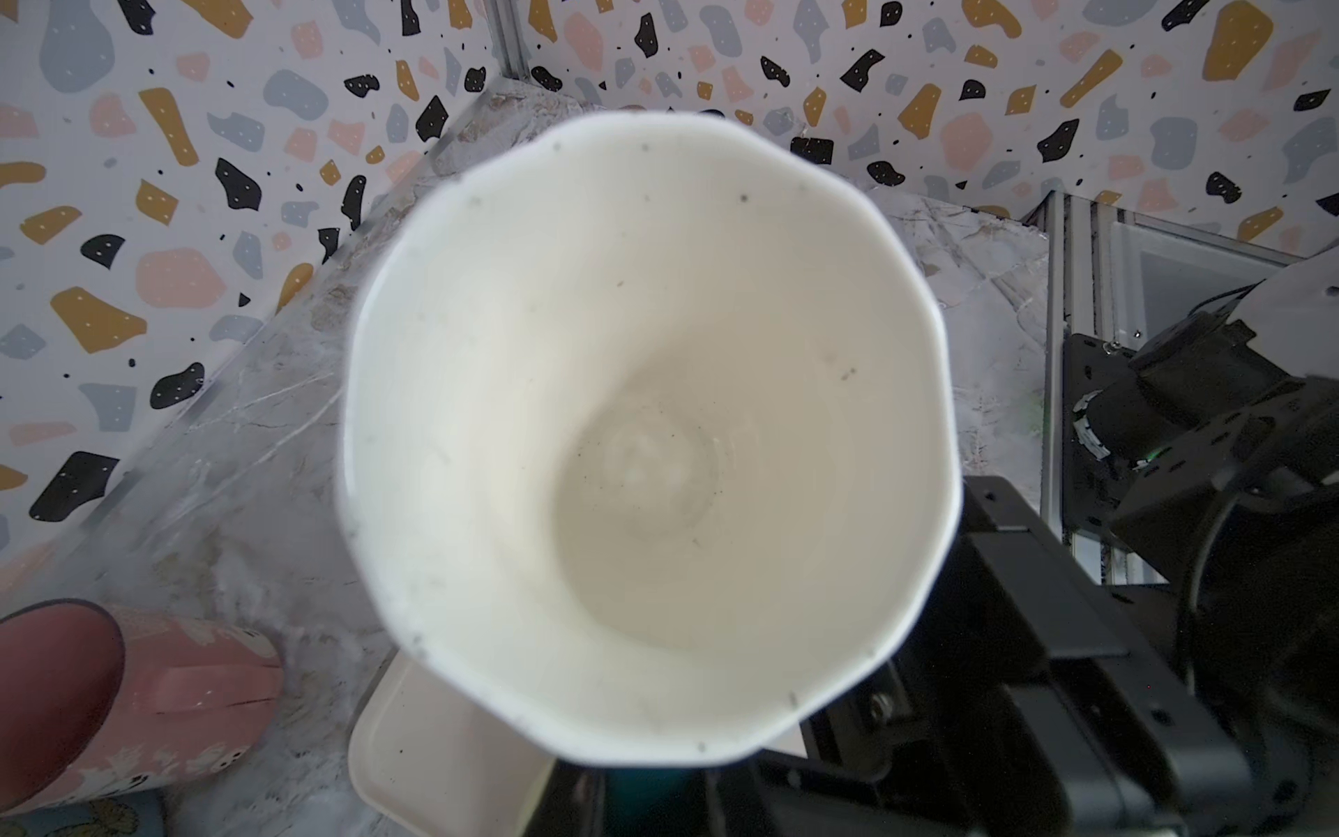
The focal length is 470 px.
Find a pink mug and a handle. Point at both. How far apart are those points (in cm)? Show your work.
Pink mug: pixel (137, 699), depth ≈ 22.5 cm
Handle: pixel (188, 687), depth ≈ 22.9 cm
Difference across the image ≈ 2.1 cm
Depth difference = 22.9 - 22.5 = 0.4 cm
Straight-line distance = √(difference across the image² + depth difference²) = √(2.1² + 0.4²) = 2.1 cm
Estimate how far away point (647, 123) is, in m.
0.063
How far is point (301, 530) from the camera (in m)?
0.374
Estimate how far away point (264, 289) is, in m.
0.472
